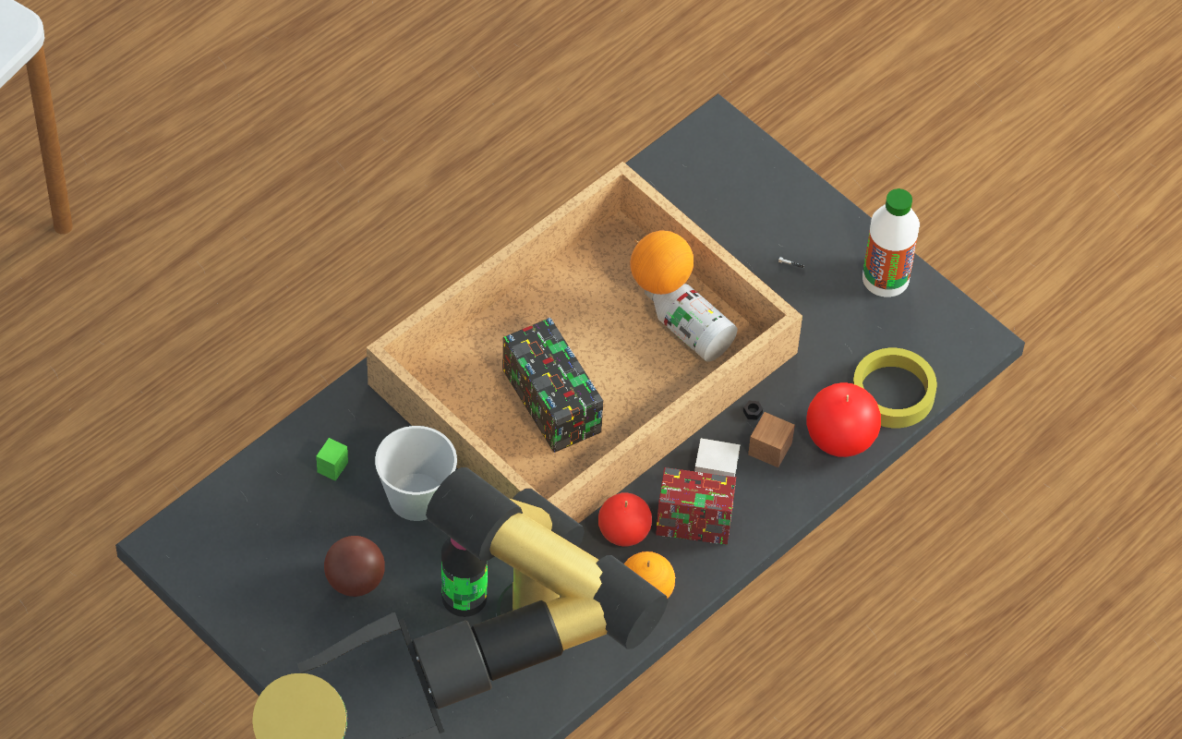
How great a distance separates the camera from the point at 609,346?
3907 millimetres

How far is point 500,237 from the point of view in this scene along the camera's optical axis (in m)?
5.066

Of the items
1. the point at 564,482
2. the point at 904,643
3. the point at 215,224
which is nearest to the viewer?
the point at 564,482

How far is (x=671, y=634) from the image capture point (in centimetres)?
369.6

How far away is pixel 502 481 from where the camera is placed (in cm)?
373.0

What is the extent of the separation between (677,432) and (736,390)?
95 millimetres

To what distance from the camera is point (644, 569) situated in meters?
3.676

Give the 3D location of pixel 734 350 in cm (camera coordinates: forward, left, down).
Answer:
(390.9, -16.7, -2.2)

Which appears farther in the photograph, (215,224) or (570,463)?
(215,224)

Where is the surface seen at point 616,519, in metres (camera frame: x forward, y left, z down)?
(3.718, -0.028, 0.166)

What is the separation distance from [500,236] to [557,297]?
1133 mm

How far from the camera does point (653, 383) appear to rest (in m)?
3.879

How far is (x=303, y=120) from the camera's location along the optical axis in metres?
5.182

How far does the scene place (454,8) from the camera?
531.8 cm

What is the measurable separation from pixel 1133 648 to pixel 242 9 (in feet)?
5.678

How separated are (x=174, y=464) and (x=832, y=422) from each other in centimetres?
136.1

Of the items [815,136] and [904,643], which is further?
[815,136]
